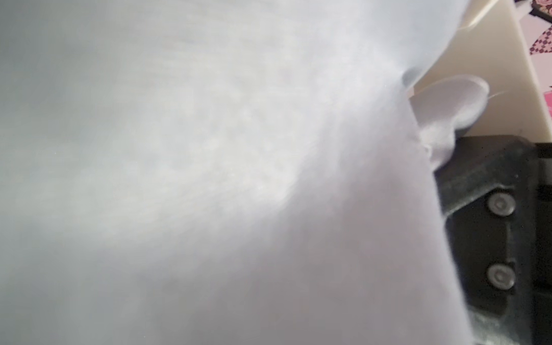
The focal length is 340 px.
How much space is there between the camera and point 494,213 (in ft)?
0.360

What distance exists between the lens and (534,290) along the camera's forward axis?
11.4cm

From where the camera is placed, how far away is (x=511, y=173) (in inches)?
4.29

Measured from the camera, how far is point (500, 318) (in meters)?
0.111

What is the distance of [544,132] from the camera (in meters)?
0.134

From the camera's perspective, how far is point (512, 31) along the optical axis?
0.127 meters

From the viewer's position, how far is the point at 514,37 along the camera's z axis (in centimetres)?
12.7
